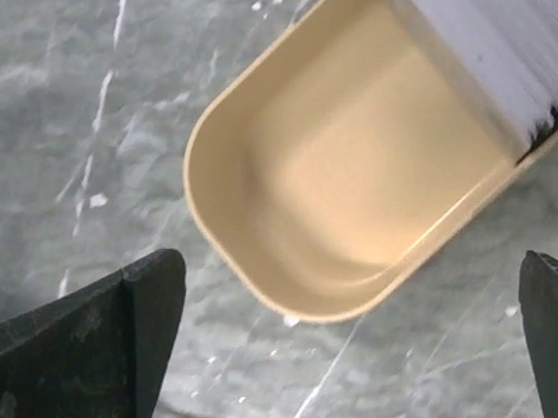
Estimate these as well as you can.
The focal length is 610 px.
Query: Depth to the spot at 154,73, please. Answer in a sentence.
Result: Along the camera's viewing axis, the spot at 154,73 is 12.0 inches out.
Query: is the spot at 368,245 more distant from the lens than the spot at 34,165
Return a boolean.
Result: False
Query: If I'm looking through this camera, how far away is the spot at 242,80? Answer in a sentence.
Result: The spot at 242,80 appears at a camera distance of 9.5 inches.
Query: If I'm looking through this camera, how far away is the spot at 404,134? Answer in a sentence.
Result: The distance from the camera to the spot at 404,134 is 10.1 inches.
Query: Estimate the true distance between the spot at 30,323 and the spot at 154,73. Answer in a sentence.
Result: From the spot at 30,323 to the spot at 154,73 it is 8.4 inches.
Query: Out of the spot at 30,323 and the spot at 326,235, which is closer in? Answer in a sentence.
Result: Weighing the spot at 30,323 against the spot at 326,235 for camera distance, the nearer is the spot at 30,323.
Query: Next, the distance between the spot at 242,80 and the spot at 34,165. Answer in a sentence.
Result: The distance separating the spot at 242,80 and the spot at 34,165 is roughly 5.5 inches.
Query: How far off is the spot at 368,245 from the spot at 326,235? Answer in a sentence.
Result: distance from the spot at 326,235 to the spot at 368,245 is roughly 0.8 inches
